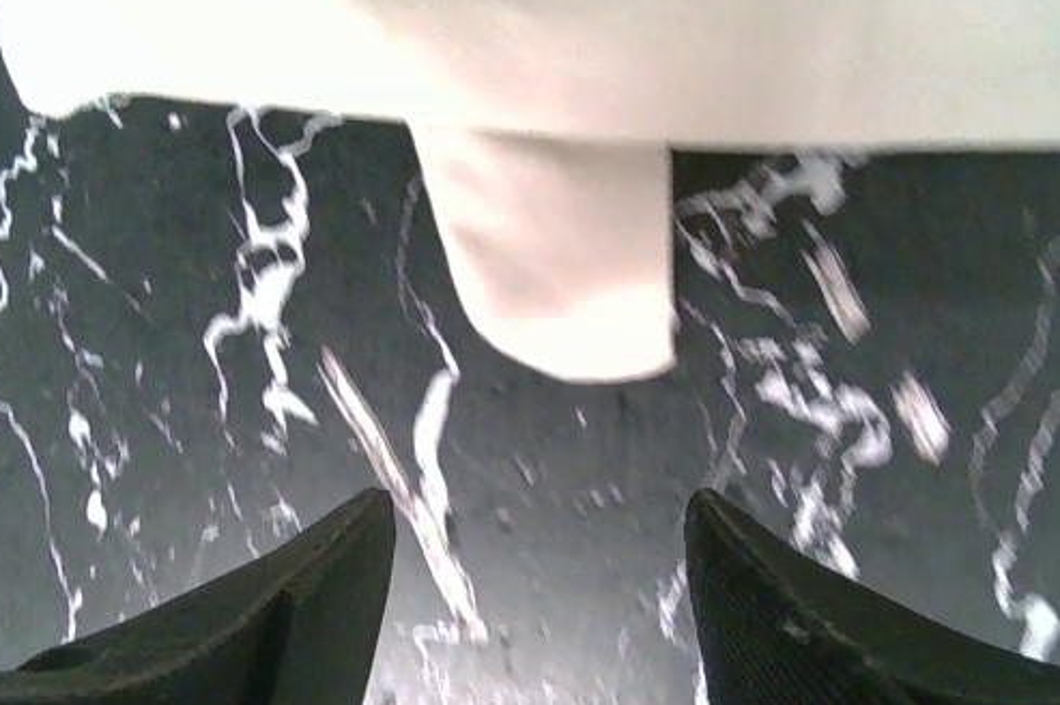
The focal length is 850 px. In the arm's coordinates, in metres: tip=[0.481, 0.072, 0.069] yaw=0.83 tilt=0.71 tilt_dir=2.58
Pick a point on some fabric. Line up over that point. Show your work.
Fabric: at (622, 16)
Going straight down, the gripper lands at: (575, 444)
Offset right in the image ≈ 0.011 m
Offset up in the image ≈ 0.092 m
Image right, in the arm's axes = (cos(yaw), sin(yaw)) = (cos(0.83), sin(0.83)) = (0.675, 0.738)
Image up, in the arm's axes = (-sin(yaw), cos(yaw)) = (-0.738, 0.675)
Move = offset right × image right + offset up × image up = 0.011 × (0.675, 0.738) + 0.092 × (-0.738, 0.675) = (-0.060, 0.070) m
New position = tip + move = (0.481, 0.072) + (-0.060, 0.070) = (0.421, 0.142) m
Length of the move = √((-0.060)² + 0.070²) = 0.092 m
Lined up to begin with (within 0.02 m)? 0.092 ≥ 0.02, so no
